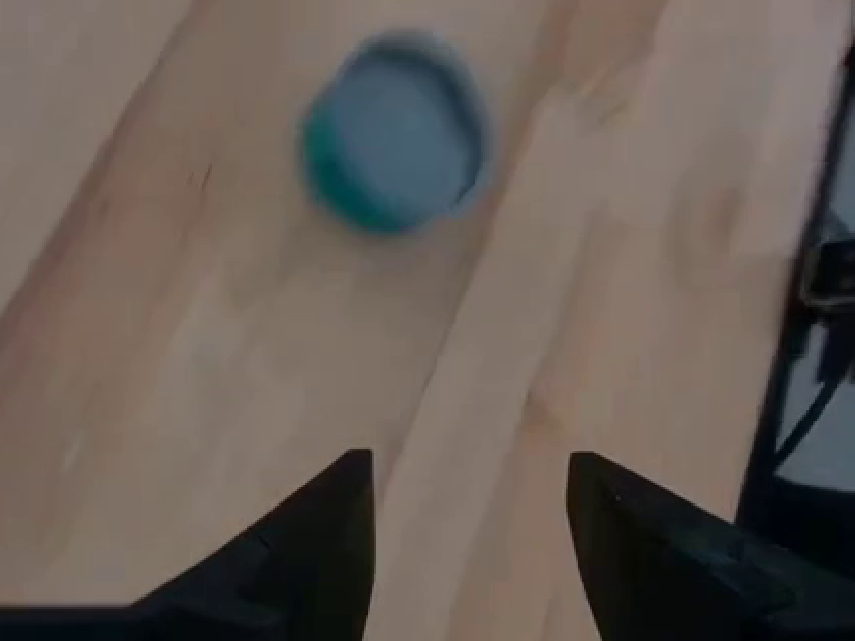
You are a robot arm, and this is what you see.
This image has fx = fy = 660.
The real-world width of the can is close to 63 mm.
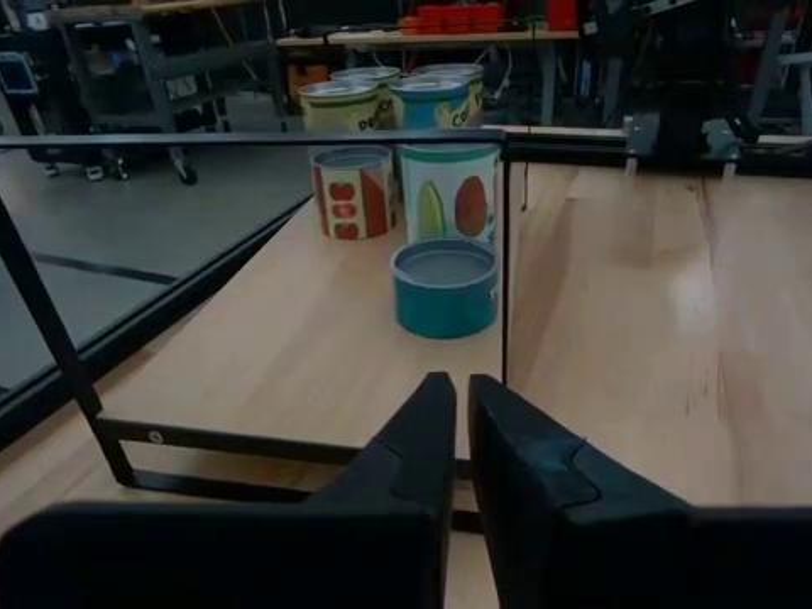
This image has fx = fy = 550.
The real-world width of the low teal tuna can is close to 58 mm.
